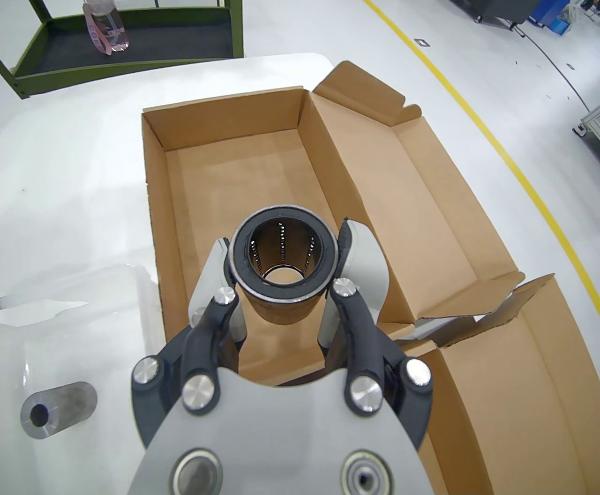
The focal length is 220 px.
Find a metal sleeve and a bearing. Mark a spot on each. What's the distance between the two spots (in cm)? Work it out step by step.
Metal sleeve: at (58, 409), depth ≈ 16.3 cm
Bearing: at (283, 300), depth ≈ 9.5 cm
Gap across the image ≈ 22.1 cm
Depth gap = 16.3 - 9.5 = 6.8 cm
Distance = sqrt(gap across the image^2 + depth gap^2) = sqrt(22.1^2 + 6.8^2) = 23.1 cm
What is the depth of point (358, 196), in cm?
24.2
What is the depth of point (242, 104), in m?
0.29
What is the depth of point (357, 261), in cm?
9.9
